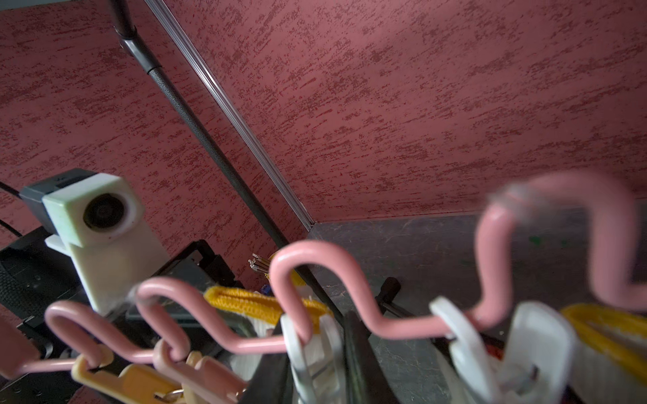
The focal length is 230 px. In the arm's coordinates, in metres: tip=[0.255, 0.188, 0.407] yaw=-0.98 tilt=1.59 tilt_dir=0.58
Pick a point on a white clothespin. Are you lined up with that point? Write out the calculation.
White clothespin: at (298, 355)
Spot straight below the gripper: (321, 326)
Gap right in the picture ≈ 0.002 m
Gap up in the picture ≈ -0.021 m
Picture right, in the arm's axes = (cos(yaw), sin(yaw)) = (cos(-0.98), sin(-0.98)) = (0.557, -0.830)
Picture up, in the arm's axes = (-sin(yaw), cos(yaw)) = (0.830, 0.557)
Move = gap right × picture right + gap up × picture up = 0.002 × (0.557, -0.830) + (-0.021) × (0.830, 0.557) = (-0.016, -0.013) m
New position = tip + move = (0.255, 0.188) + (-0.016, -0.013) = (0.239, 0.175) m
Distance to move = √((-0.016)² + (-0.013)²) = 0.021 m
Lined up (within 0.02 m)? 0.021 ≥ 0.02, so no
